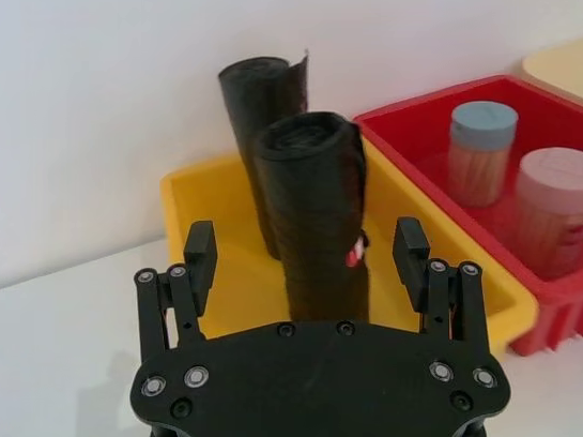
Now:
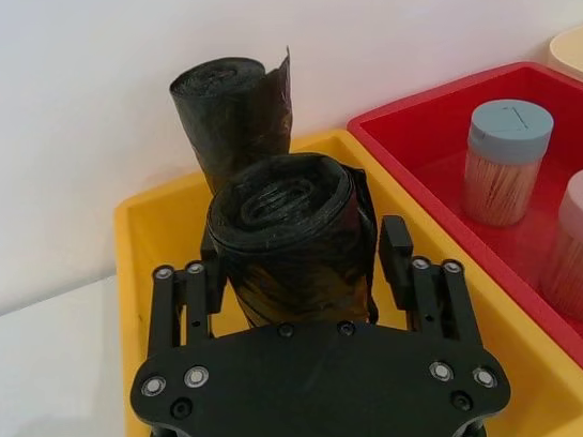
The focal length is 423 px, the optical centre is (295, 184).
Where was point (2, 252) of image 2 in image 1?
[65, 215]
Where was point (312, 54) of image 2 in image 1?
[325, 61]
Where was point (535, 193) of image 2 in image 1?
[509, 181]
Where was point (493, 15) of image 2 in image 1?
[477, 35]
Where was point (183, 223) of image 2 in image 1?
[215, 195]
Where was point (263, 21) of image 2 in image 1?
[287, 34]
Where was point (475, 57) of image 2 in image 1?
[462, 69]
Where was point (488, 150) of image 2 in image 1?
[465, 139]
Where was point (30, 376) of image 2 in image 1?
[89, 312]
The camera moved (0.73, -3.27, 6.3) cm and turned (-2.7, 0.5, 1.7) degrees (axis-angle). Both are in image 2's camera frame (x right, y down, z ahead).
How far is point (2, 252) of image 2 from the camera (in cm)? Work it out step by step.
Match in image 1: (65, 215)
Lens distortion: small
Corrected for the turn = (65, 215) rotated by (2.7, -0.5, -1.7) degrees = (62, 202)
Parallax in x = 62 - 2 = 60 px
Pixels from centre = 62 - 295 = -233 px
Depth = (focal length * move right - pixels from centre * move ahead) / parallax = (423 * 0.73 - (-233) * 6.3) / 60 = (308.79 - (-1467.9)) / 60 = 1776.69 / 60 = 29.6 cm
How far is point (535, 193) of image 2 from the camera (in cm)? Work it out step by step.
Match in image 1: (509, 181)
Lens distortion: small
Corrected for the turn = (509, 181) rotated by (2.7, -0.5, -1.7) degrees = (504, 155)
Parallax in y = 155 - 193 = -38 px
Pixels from centre = 155 - 184 = -29 px
Depth = (focal length * move down - pixels from centre * move ahead) / parallax = (423 * (-3.27) - (-29) * 6.3) / (-38) = (-1383.21 - (-182.7)) / (-38) = -1200.51 / (-38) = 31.6 cm
